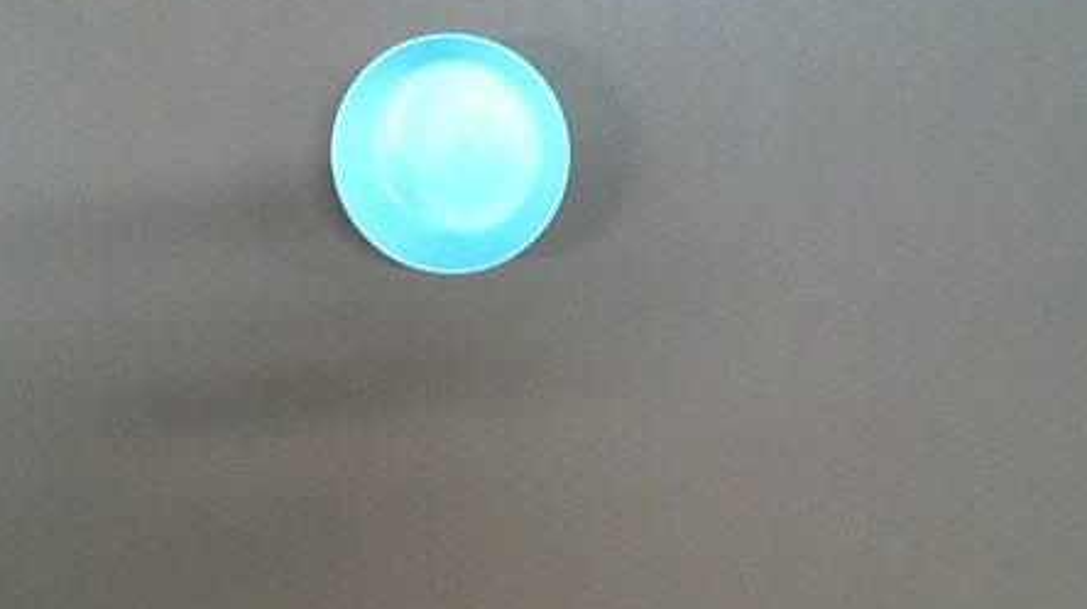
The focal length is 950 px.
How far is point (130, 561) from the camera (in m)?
0.59
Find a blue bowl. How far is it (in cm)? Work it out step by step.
Position in the image: (449, 155)
Opposite edges: (329, 155), (571, 155)
Size in the image = 571 - 329 = 242 px
Physical size ≈ 12.4 cm
Distance from the camera = focal length · physical size / size in the image = 950 · 12.4 / 242 = 48.7 cm
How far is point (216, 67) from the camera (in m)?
0.51
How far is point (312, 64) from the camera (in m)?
0.51
